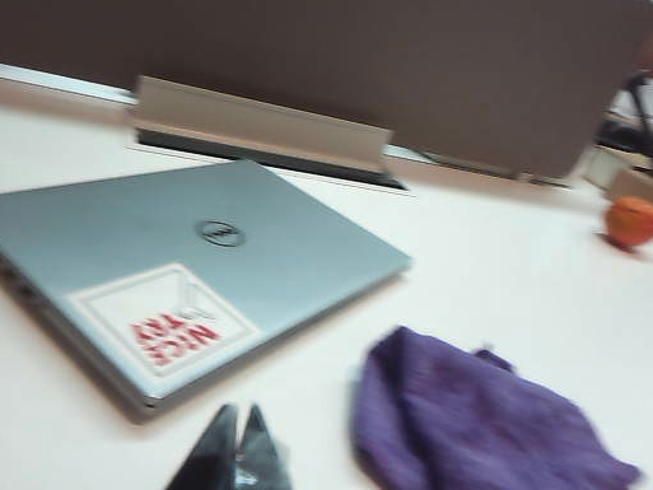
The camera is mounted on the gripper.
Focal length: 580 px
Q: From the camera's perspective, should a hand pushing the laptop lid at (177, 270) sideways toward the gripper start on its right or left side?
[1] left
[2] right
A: [1]
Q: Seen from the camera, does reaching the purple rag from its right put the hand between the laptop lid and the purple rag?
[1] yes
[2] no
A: [2]
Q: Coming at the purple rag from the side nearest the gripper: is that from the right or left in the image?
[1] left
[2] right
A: [1]
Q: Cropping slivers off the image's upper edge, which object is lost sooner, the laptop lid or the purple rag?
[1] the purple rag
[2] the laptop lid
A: [2]
